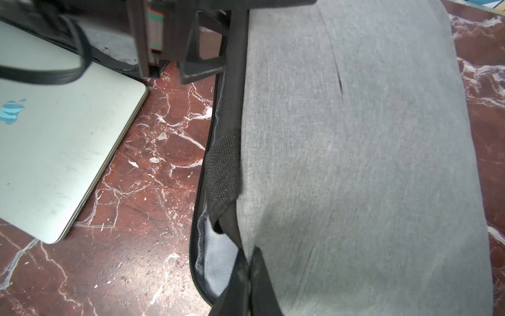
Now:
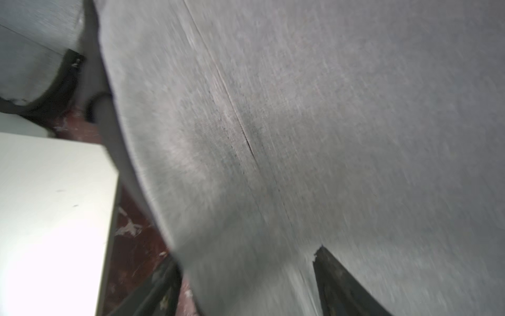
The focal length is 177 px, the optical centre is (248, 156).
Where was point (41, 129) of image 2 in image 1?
[140, 83]
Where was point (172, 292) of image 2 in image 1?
on the gripper
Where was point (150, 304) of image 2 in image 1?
on the gripper
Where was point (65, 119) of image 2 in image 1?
[154, 80]
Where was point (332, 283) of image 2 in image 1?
on the gripper
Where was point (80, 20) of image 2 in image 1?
hidden
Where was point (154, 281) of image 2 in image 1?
on the gripper
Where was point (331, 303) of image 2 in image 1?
on the gripper
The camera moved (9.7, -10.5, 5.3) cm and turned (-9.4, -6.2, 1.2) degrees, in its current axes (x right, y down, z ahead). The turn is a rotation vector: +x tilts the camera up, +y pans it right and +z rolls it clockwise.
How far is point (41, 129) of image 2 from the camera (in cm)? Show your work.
In image 1: (140, 83)
Lens distortion: small, but non-square pixels can throw off triangulation
Depth ≈ 19.1 cm
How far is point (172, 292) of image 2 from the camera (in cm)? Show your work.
In image 1: it moves with the camera, so can't triangulate
Depth ≈ 8.3 cm
